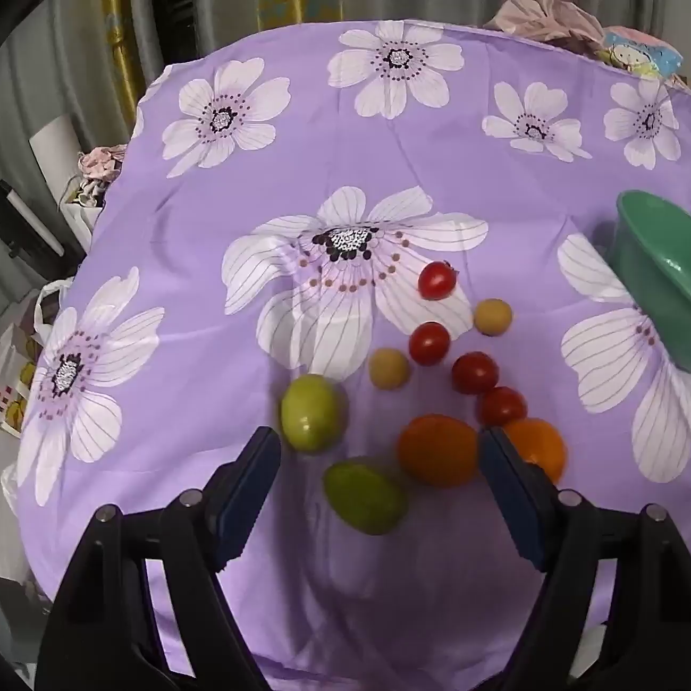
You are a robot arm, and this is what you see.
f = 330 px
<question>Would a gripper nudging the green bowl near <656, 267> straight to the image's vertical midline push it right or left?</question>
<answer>Left</answer>
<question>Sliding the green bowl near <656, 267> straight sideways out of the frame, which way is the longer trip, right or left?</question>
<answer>Left</answer>
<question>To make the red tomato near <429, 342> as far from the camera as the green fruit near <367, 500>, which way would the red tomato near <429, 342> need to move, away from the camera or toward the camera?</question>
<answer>Toward the camera</answer>
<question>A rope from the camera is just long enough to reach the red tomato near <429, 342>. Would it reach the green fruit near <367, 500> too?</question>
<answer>Yes</answer>
